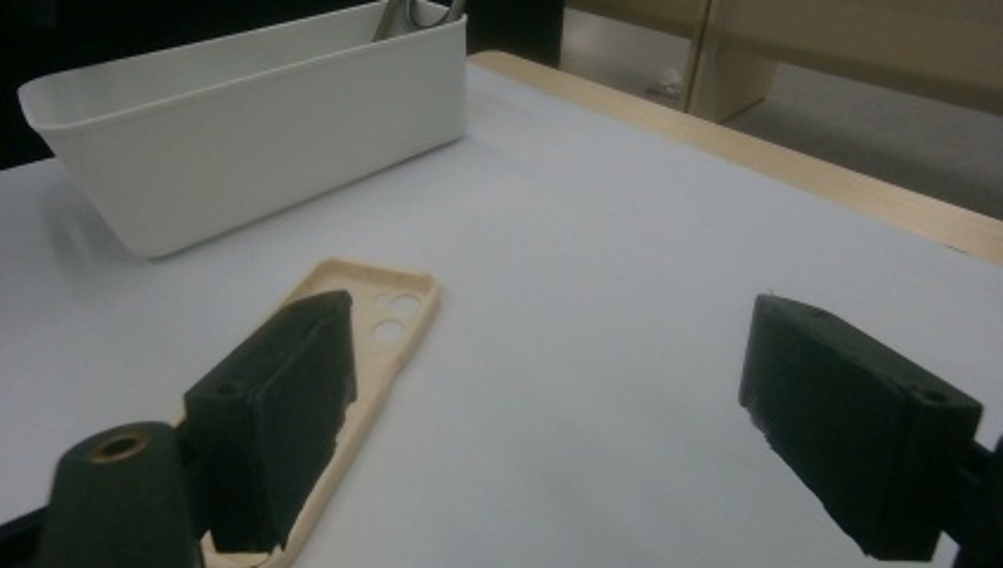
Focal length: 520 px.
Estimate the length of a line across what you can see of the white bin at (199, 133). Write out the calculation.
Physical span ≈ 25.4 cm
Opposite edges: (70, 173), (463, 86)
Span in pixels = √((463 − 70)² + (173 − 86)²) = 403 px
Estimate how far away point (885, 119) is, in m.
1.936
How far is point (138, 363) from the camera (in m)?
0.263
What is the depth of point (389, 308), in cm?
28.7
